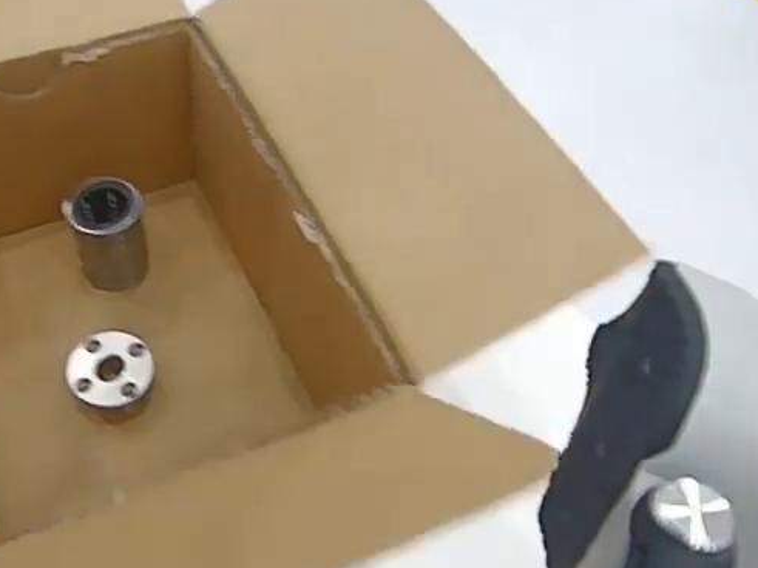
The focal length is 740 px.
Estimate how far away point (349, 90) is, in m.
0.418
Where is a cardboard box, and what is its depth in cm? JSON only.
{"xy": [358, 212], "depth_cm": 38.3}
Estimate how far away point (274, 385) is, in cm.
51.1
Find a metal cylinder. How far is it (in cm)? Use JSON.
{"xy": [105, 212], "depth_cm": 52.7}
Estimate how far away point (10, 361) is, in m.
0.519
